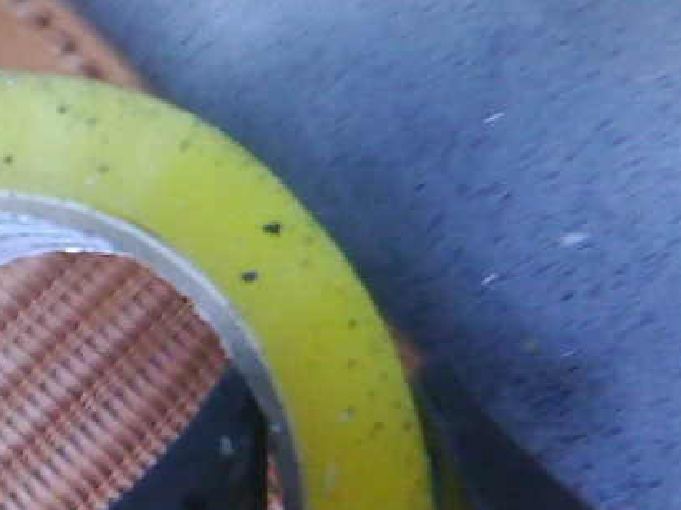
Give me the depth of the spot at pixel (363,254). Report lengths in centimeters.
27.3 centimeters
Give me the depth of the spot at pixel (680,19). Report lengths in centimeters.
26.8 centimeters
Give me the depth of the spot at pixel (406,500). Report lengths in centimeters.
9.4 centimeters
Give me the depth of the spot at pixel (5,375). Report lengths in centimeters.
27.4 centimeters
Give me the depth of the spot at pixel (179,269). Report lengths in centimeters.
9.4 centimeters
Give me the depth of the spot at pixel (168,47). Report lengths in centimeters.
29.8 centimeters
